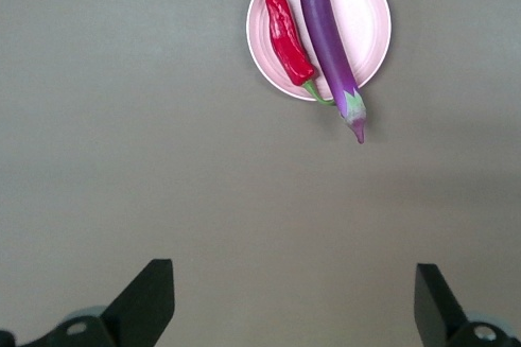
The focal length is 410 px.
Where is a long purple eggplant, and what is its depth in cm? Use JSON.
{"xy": [315, 4], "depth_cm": 54.1}
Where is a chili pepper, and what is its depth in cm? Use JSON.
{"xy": [288, 47], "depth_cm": 55.8}
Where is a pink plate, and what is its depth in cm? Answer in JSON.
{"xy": [358, 0], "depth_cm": 57.7}
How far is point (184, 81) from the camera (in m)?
0.608
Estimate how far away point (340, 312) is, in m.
0.659
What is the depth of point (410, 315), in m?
0.657
